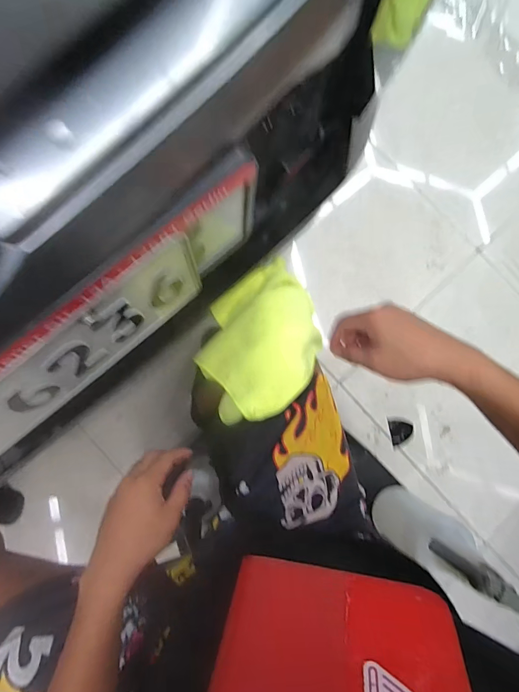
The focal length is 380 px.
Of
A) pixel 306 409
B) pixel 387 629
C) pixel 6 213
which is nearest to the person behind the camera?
pixel 387 629

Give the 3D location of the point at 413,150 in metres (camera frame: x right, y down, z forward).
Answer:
(0.566, -0.715, 1.384)

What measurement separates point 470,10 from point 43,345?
5.387 feet

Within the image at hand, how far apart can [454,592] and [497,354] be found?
883 mm

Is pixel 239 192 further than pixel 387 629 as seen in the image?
Yes

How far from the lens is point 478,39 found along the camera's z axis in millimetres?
1231

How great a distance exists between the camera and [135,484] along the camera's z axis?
1.357ft

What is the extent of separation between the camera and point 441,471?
1054 millimetres

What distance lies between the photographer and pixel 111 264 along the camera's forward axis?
235 mm

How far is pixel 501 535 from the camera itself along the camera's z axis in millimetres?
1023

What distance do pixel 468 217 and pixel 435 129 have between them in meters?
0.418

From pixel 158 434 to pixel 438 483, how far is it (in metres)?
0.789

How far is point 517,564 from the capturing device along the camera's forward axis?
3.313ft

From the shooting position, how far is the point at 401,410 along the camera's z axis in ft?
3.548

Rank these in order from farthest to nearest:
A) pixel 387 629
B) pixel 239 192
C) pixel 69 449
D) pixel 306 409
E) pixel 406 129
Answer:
pixel 406 129 > pixel 69 449 > pixel 306 409 > pixel 239 192 > pixel 387 629

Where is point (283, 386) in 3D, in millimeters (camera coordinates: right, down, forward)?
(31, 53, 500)

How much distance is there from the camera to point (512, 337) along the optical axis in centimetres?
110.9

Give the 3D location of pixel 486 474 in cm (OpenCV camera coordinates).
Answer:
(62.0, 35.0, 103.1)

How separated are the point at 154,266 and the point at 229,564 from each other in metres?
0.416

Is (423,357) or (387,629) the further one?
(423,357)

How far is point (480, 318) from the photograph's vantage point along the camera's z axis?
1128 millimetres

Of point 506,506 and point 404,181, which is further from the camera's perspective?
point 404,181

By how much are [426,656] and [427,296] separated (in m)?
1.154
